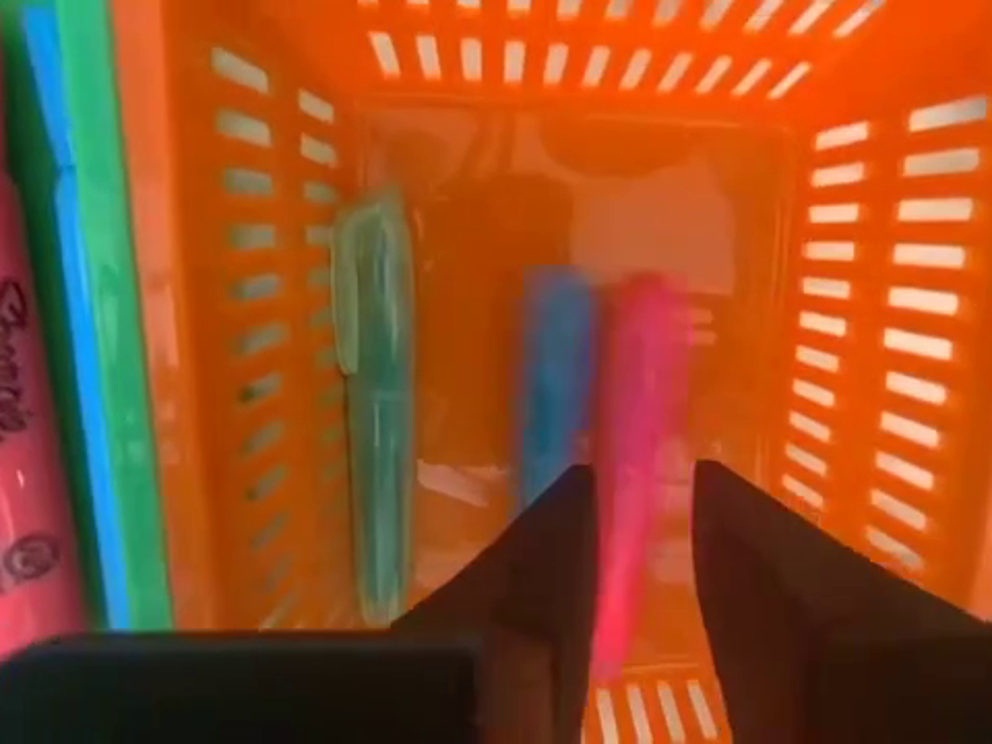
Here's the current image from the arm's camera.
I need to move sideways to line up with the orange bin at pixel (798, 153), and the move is 3 centimeters right.
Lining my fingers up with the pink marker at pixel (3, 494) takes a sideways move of 11 centimeters left.
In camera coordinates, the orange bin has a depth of 14 centimeters.
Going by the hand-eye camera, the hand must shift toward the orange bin up.
